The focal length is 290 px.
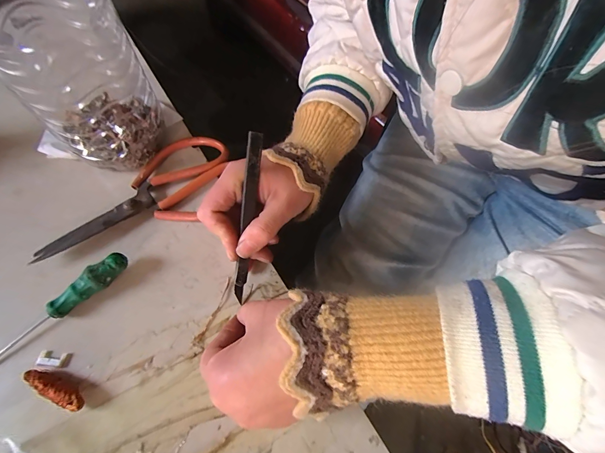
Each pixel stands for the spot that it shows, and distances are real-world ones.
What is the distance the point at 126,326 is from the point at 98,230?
0.096 m

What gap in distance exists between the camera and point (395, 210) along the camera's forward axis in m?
0.369

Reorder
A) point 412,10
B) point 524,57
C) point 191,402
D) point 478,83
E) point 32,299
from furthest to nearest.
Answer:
point 32,299 → point 191,402 → point 412,10 → point 478,83 → point 524,57

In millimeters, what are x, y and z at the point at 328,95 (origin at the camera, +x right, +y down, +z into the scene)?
(26, -128, 289)

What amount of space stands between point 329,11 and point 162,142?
0.765 feet

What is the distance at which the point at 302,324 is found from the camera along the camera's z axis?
0.157m

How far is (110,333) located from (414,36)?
324 mm

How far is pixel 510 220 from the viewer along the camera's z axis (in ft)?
1.155

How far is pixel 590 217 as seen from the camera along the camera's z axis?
31.2 cm

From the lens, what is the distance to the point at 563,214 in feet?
1.069

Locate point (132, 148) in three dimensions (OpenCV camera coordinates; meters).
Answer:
(-0.172, -0.079, 0.298)

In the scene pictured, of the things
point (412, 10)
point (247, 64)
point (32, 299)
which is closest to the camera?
point (412, 10)

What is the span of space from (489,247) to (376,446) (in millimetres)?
264

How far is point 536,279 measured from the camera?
0.476 ft

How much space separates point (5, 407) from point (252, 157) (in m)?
0.267

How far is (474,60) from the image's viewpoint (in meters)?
0.158

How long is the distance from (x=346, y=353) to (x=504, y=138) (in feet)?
0.487

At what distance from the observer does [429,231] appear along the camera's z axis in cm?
36.9

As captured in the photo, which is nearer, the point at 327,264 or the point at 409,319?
the point at 409,319

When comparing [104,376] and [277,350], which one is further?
[104,376]

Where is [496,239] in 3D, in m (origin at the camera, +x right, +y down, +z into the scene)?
(0.235, 0.016, 0.358)

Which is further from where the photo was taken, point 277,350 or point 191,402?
point 191,402

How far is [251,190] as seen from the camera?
240 mm
